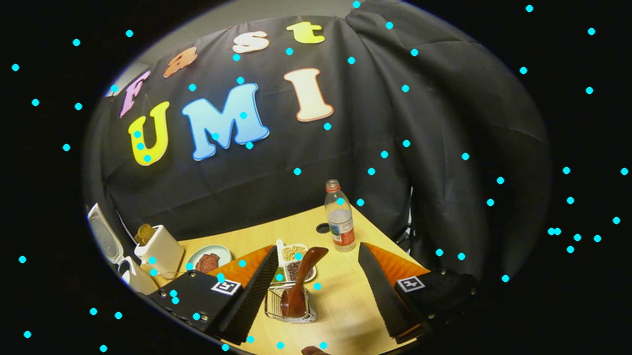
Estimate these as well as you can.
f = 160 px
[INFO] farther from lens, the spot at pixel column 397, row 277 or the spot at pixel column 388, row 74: the spot at pixel column 388, row 74
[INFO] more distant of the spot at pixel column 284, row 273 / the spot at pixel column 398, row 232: the spot at pixel column 398, row 232
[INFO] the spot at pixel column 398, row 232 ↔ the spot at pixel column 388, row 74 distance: 91.3 centimetres
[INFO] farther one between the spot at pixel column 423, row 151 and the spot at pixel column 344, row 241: the spot at pixel column 423, row 151
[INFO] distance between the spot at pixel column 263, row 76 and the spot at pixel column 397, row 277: 79.8 centimetres
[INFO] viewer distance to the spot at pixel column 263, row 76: 52.7 centimetres
